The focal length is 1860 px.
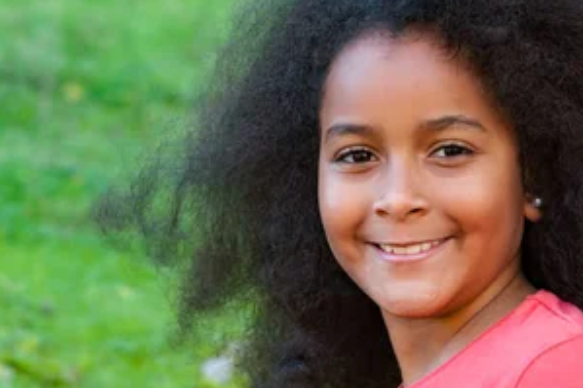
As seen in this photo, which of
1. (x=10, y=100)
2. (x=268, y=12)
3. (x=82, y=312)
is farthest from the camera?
(x=10, y=100)

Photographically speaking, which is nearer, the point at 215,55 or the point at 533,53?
the point at 533,53

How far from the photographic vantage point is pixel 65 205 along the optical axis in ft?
28.7

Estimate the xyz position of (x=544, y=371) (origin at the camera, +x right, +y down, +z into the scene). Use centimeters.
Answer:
(30, 21, 223)

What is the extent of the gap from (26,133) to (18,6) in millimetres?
2310

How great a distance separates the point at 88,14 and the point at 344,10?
31.2ft

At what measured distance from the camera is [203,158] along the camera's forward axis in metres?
3.15

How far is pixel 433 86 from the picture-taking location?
8.28 feet

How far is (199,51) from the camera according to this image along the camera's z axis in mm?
11555

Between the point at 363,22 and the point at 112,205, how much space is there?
85 cm

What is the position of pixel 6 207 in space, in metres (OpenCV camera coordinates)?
(-1.30, 0.06, 8.56)

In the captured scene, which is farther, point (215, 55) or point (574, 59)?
point (215, 55)

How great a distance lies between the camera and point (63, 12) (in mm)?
12052

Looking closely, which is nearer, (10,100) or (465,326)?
(465,326)

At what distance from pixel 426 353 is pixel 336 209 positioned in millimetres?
247

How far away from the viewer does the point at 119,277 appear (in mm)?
7788

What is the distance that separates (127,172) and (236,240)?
506mm

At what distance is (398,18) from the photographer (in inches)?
103

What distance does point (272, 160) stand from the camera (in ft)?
9.95

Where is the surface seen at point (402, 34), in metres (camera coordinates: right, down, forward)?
(0.15, -0.22, 2.60)

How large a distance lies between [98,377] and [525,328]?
147 inches

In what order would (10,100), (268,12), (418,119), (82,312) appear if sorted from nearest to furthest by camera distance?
1. (418,119)
2. (268,12)
3. (82,312)
4. (10,100)

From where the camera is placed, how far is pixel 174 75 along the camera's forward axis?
36.4 feet
